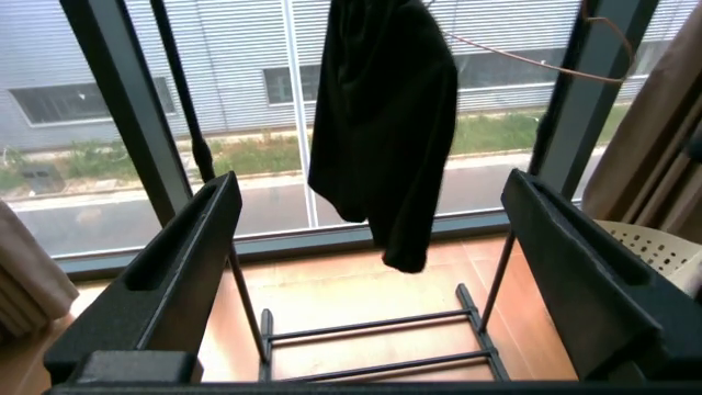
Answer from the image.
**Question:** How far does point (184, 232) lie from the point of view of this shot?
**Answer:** 16.7 cm

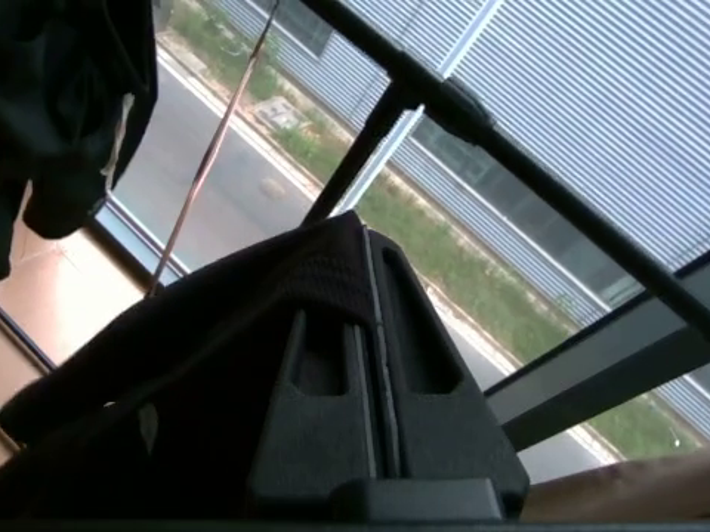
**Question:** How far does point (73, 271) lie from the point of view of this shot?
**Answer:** 130.0 cm

